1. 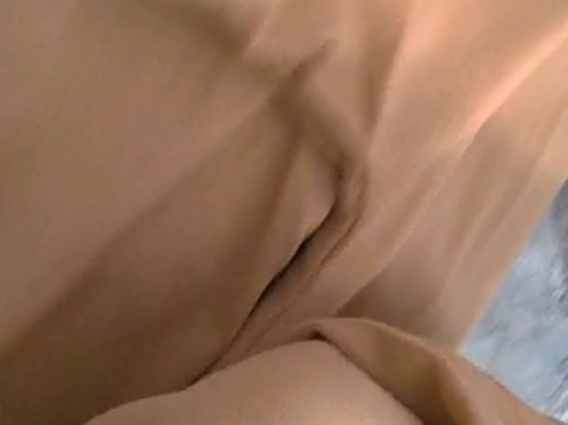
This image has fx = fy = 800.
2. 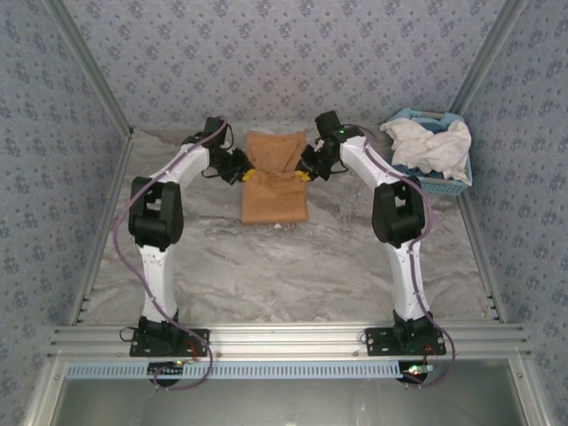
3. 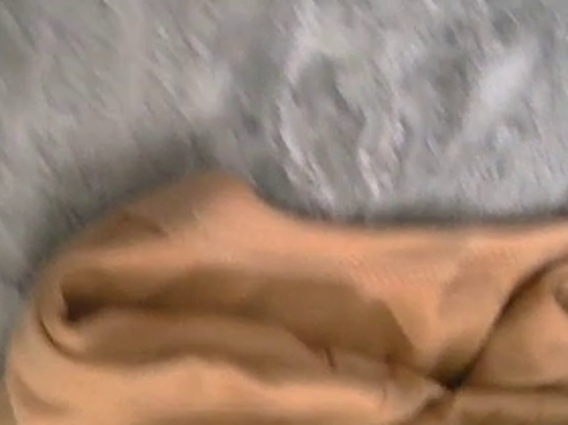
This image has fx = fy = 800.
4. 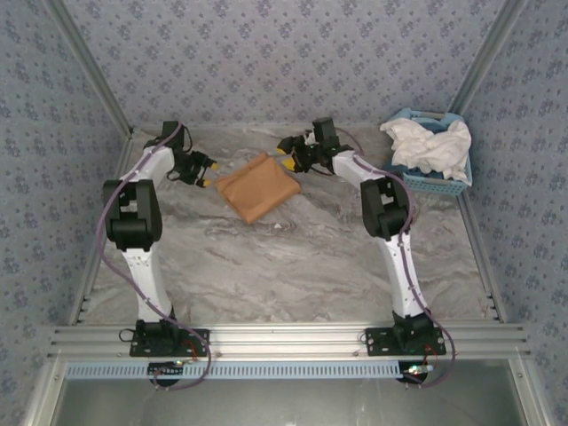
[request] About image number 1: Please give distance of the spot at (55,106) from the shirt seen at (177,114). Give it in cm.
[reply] Estimated: 2.6 cm.
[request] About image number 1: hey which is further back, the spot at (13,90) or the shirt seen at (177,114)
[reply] The shirt seen at (177,114), it's more distant.
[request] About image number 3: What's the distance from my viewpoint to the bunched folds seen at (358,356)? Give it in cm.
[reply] Looks like 18.4 cm.
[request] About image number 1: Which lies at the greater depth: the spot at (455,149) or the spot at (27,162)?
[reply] That's the spot at (455,149).
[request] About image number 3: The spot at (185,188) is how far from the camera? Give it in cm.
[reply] 13.1 cm, roughly.
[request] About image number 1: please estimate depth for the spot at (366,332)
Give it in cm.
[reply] The depth is 15.3 cm.
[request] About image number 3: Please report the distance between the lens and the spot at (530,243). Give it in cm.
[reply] About 20.7 cm from the camera.
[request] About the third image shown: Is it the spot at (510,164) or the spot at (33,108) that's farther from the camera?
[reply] the spot at (510,164)
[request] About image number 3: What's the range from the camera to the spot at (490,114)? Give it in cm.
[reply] It's about 17.6 cm away.
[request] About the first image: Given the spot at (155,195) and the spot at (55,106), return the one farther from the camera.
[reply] The spot at (155,195), I'd say.
